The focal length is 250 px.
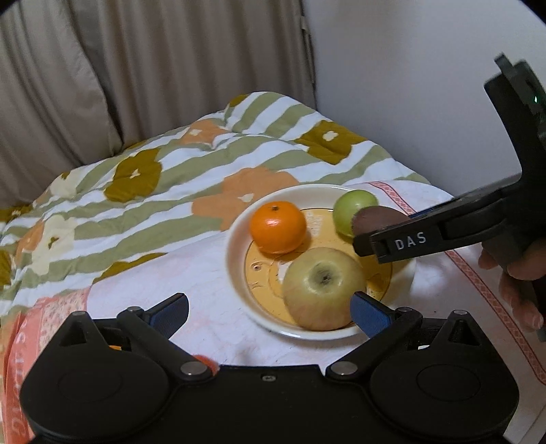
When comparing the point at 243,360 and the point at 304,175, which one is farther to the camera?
the point at 304,175

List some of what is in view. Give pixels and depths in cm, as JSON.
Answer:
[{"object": "yellow apple", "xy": [322, 289], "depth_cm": 18.9}]

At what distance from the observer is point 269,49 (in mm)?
1050

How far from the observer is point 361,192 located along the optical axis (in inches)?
10.49

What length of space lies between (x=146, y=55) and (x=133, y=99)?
0.741ft

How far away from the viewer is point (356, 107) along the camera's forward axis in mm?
1009

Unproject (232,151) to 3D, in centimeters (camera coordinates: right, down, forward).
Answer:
(-11.6, -27.2, 77.2)

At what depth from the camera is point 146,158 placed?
0.820 meters

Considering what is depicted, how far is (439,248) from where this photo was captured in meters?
0.112

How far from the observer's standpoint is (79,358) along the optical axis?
53 mm

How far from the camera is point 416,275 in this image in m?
0.248

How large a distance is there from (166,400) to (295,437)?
3.0cm

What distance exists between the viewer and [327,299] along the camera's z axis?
18.7cm

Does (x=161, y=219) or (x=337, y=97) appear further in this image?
(x=337, y=97)

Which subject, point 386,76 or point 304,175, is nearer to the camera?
point 304,175

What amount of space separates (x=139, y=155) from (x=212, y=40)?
67.2 cm

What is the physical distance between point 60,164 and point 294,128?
1.158 m

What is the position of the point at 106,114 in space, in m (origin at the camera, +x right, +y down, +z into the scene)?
(-0.689, -0.520, 0.827)
